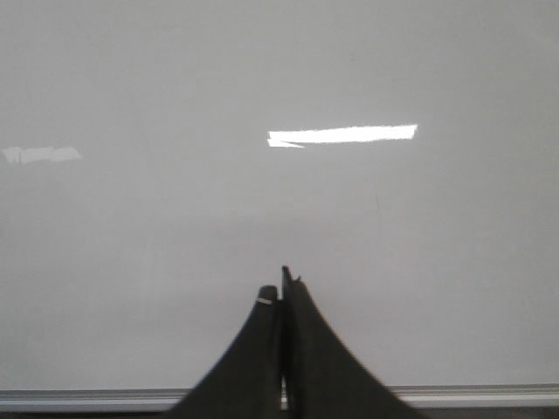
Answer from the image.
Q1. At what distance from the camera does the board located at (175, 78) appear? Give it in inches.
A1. 13.7 in

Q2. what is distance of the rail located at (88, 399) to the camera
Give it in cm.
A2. 37.2 cm

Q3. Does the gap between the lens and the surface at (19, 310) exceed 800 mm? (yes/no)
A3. no

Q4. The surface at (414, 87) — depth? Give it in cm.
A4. 33.3 cm

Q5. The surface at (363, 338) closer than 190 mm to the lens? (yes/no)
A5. no

